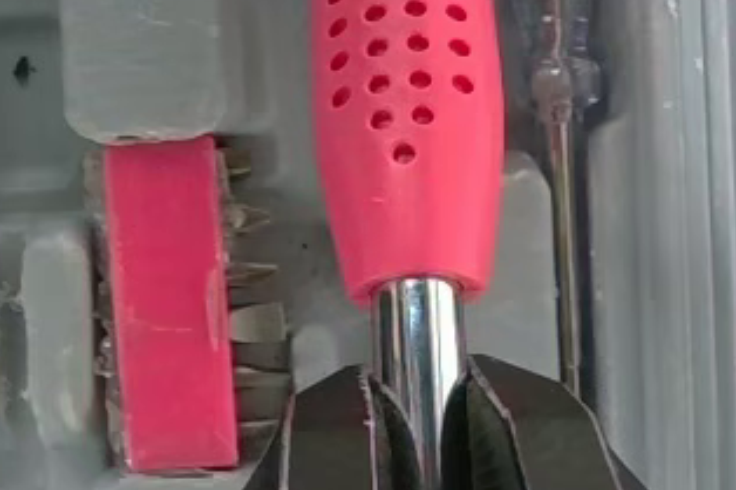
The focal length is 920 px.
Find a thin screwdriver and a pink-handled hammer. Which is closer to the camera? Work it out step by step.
Thin screwdriver: pixel (549, 57), depth ≈ 12.6 cm
Pink-handled hammer: pixel (401, 36), depth ≈ 9.8 cm
Depths: 9.8 < 12.6
Closer to the camera: pink-handled hammer
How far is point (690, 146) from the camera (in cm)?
12.1
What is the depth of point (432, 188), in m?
0.096
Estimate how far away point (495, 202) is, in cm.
10.1
